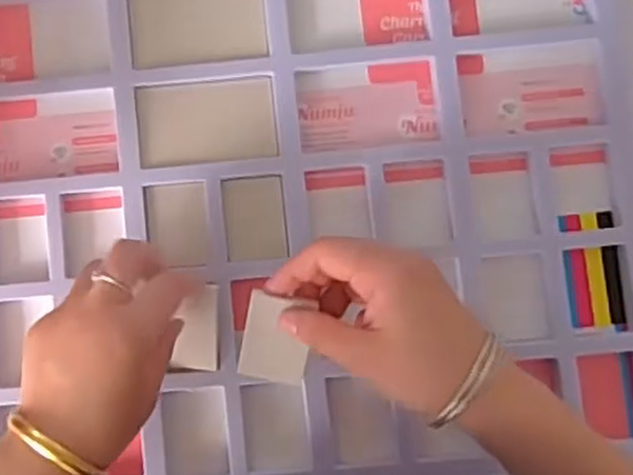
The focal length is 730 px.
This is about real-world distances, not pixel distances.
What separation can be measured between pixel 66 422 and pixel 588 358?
326 millimetres

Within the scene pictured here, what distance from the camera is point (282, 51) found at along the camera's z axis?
0.468 m

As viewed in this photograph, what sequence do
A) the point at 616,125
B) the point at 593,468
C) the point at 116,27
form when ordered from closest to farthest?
the point at 593,468 → the point at 116,27 → the point at 616,125

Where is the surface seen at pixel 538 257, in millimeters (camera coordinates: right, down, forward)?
(136, 12, 492)

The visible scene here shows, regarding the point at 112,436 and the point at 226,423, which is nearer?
the point at 112,436

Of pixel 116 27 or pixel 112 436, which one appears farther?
pixel 116 27

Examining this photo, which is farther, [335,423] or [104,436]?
[335,423]

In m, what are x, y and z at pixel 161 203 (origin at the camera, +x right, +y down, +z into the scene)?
(-0.100, -0.022, 0.461)

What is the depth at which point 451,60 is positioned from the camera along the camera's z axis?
0.478 metres

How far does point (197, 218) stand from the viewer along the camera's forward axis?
0.462 m

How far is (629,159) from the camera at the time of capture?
0.496m

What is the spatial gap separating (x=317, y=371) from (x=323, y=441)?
4.3 cm

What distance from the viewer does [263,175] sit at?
1.541 ft

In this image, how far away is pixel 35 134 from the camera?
0.459 metres

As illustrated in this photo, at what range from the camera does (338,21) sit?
484 millimetres

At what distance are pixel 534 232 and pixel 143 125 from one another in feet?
0.846

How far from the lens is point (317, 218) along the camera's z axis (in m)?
0.473

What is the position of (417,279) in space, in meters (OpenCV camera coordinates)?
(0.049, 0.021, 0.389)

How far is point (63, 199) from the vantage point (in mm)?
453

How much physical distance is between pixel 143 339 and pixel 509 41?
0.305 metres

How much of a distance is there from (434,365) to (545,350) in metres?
0.142

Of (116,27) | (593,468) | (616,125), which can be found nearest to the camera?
(593,468)

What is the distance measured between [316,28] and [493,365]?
23.7 centimetres
